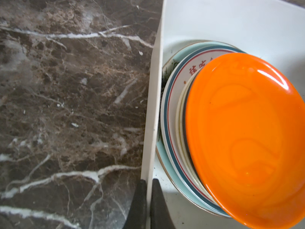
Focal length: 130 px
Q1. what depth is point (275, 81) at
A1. 0.144 m

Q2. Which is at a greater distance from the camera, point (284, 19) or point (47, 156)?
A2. point (284, 19)

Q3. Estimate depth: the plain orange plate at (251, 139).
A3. 0.136 m

